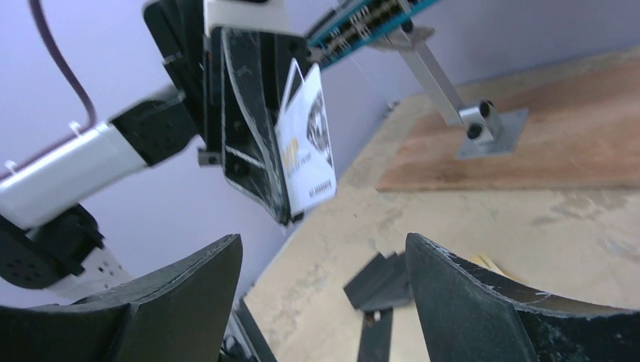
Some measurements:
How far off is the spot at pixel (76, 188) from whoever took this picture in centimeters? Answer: 33.6
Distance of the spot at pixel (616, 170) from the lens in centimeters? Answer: 36.2
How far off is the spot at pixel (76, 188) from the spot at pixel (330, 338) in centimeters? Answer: 39.4
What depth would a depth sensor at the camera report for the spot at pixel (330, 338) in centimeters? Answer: 50.7
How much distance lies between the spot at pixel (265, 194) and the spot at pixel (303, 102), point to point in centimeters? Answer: 6.6
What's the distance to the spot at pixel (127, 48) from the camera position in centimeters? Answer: 69.6
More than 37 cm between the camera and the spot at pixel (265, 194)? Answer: No.
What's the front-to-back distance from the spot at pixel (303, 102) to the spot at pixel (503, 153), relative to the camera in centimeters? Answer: 34.7
